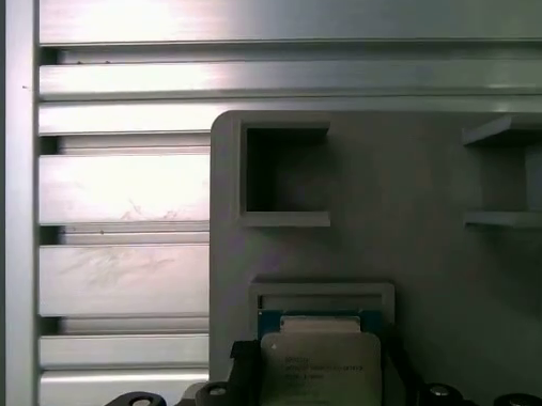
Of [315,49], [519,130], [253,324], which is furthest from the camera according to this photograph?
[315,49]

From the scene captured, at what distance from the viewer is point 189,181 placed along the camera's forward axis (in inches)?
7.41

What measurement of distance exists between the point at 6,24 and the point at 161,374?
0.171 meters

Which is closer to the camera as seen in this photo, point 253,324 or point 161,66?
point 253,324

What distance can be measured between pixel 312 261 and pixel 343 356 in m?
0.044

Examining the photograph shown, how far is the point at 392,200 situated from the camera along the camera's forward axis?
0.581ft

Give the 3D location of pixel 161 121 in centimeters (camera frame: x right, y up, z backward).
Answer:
(-4.8, 3.6, -18.9)

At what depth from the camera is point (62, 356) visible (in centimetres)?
19.2

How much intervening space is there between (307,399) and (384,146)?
4.05 inches

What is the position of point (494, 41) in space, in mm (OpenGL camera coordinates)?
(100, 73, -182)

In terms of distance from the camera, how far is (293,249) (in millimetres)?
179

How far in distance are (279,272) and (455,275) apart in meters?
0.075

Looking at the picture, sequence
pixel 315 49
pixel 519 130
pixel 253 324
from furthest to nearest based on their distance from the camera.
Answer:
pixel 315 49
pixel 253 324
pixel 519 130

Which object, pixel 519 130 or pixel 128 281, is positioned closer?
pixel 519 130

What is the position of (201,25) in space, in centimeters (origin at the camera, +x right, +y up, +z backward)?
(-3.1, 7.9, -18.8)

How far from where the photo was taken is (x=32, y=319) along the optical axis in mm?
192

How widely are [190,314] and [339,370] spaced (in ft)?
0.239

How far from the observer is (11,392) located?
19.2 cm

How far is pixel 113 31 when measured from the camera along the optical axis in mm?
190

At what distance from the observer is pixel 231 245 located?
18.0cm

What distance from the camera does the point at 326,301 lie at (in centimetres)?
16.6

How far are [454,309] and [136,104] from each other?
0.539 feet
